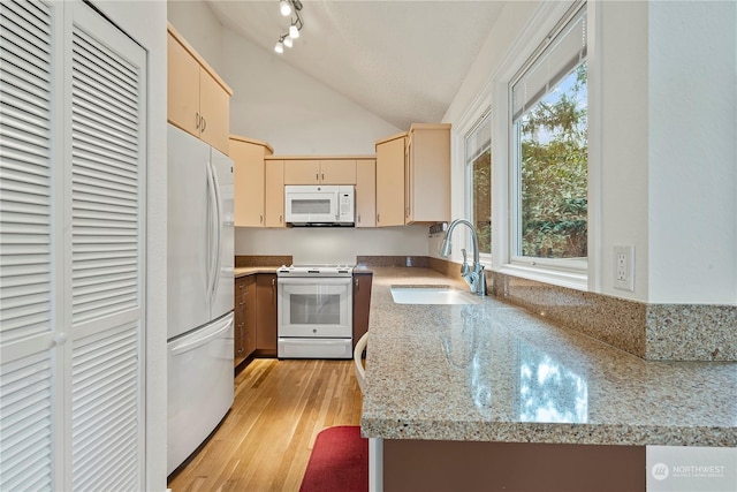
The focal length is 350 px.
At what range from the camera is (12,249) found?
0.84 metres

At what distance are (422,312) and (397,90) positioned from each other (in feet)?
7.48

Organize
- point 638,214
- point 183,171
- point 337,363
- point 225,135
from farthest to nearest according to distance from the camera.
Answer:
point 337,363 > point 225,135 > point 183,171 > point 638,214

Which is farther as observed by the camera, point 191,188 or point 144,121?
point 191,188

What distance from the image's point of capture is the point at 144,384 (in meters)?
1.34

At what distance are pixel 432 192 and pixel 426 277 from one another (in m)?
0.69

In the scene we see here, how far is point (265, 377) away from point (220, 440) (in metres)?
0.99

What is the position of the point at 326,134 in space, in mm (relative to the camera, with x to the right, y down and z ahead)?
(-489, -1299, 4086)

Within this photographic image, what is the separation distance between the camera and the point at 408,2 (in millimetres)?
1878

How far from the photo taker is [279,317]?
3.40 m

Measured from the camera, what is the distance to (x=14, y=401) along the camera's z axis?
0.84 metres

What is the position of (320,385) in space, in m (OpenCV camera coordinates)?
(-0.38, 1.10, 2.78)

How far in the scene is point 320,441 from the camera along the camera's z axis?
196cm

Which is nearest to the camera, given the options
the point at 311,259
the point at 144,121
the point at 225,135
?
the point at 144,121

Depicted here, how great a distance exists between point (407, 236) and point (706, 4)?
3329mm

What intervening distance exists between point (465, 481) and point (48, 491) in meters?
1.09

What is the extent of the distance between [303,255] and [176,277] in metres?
2.44

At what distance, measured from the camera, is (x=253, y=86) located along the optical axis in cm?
407

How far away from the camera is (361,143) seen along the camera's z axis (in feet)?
13.4

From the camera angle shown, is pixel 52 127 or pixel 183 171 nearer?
pixel 52 127

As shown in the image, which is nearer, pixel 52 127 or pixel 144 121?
pixel 52 127

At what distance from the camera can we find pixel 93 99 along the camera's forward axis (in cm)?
108

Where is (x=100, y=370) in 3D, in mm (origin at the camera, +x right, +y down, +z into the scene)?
(-849, 394, 1114)
